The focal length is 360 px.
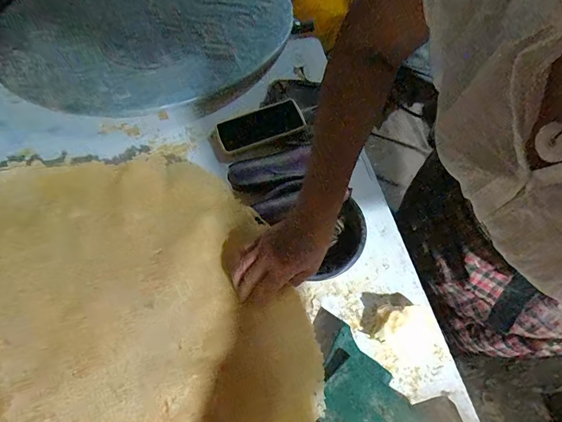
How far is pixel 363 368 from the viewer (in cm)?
47.9

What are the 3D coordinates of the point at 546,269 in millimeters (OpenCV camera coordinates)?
(193, 42, 257)

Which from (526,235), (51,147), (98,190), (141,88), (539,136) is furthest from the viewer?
(141,88)

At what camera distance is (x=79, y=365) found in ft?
1.54

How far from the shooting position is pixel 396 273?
1.883 ft

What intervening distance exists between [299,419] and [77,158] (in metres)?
0.58

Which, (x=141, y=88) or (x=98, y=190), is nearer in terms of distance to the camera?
(x=98, y=190)

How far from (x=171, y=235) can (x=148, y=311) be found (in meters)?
0.12

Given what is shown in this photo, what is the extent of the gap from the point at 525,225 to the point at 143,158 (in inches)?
21.95

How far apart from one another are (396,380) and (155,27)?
83.3 cm

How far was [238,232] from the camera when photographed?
529 mm

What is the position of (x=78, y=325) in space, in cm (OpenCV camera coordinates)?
(-26.9, 15.2, 49.0)

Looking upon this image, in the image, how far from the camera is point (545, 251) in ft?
0.82

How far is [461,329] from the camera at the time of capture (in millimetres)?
693

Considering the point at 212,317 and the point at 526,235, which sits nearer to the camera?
the point at 526,235

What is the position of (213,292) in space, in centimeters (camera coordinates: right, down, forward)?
(-9.4, 11.4, 51.1)

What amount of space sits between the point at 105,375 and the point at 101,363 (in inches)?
0.63

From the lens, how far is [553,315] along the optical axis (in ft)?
1.65

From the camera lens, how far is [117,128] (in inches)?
28.71

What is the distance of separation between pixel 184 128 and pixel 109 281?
33.2 cm

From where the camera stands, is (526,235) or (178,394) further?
(178,394)

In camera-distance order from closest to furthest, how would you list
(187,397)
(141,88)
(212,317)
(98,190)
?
(187,397), (212,317), (98,190), (141,88)

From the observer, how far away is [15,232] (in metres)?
0.56
